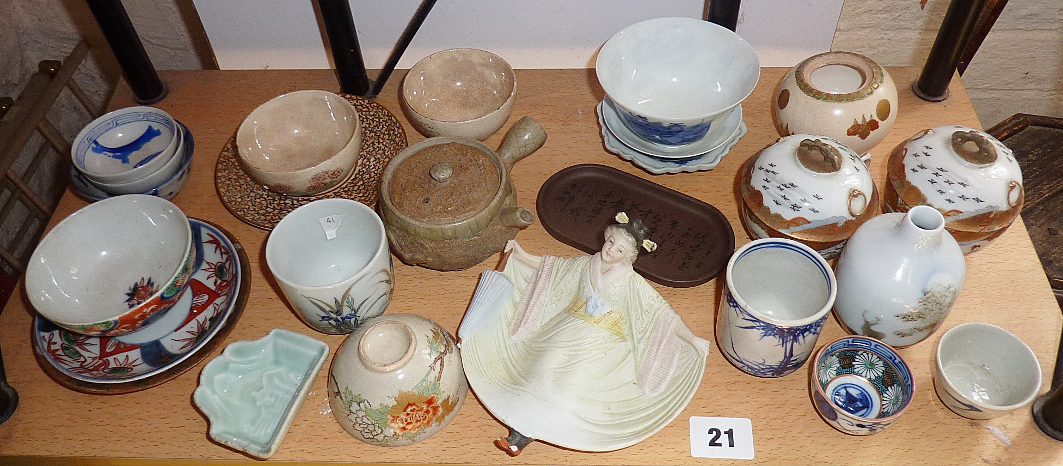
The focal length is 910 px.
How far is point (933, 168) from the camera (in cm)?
65.4
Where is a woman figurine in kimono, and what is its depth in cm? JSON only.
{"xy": [585, 349], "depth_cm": 63.1}
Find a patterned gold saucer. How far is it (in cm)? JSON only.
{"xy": [354, 187], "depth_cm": 73.3}
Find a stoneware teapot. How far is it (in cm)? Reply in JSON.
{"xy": [455, 198], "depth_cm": 66.3}
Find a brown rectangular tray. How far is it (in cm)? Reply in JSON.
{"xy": [649, 202], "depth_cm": 74.9}
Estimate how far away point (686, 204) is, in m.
0.742
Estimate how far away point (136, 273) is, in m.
0.694
